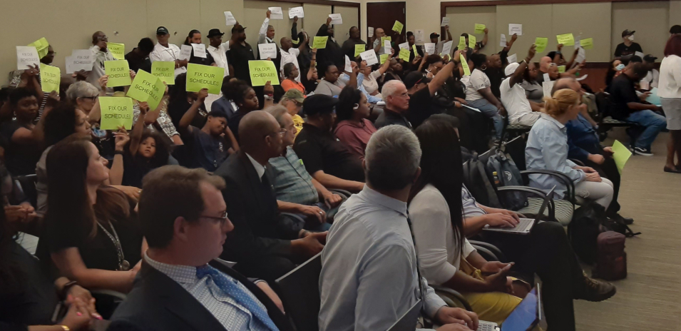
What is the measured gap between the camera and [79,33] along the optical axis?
8.07m

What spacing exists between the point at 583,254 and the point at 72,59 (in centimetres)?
468

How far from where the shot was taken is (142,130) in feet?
12.7

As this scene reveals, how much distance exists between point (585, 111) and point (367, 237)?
15.7ft

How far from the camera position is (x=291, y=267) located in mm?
2919

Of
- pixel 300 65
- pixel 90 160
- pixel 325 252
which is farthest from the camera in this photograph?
pixel 300 65

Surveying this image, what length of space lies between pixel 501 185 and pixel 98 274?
101 inches

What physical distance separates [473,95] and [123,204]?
643 centimetres

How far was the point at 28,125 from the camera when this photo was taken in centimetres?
427

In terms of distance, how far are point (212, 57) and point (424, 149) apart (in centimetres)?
719

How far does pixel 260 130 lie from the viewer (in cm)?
311

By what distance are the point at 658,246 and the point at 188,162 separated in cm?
343

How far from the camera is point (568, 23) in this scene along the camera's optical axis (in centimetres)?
1418

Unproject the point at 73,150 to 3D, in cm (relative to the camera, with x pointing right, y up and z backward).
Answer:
(-97, 5, -248)

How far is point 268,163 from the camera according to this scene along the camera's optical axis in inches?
138

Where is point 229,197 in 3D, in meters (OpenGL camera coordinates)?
(-0.47, -0.14, -2.89)

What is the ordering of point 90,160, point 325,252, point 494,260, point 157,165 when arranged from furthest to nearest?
point 157,165 → point 494,260 → point 90,160 → point 325,252

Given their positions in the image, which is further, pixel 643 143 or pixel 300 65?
pixel 300 65

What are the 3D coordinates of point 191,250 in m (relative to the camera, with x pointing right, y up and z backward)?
(-0.36, -0.21, -1.64)

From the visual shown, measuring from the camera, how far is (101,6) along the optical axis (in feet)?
27.5

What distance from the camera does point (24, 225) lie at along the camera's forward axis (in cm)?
251

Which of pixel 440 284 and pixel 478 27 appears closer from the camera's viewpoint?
pixel 440 284

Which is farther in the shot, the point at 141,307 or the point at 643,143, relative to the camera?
the point at 643,143
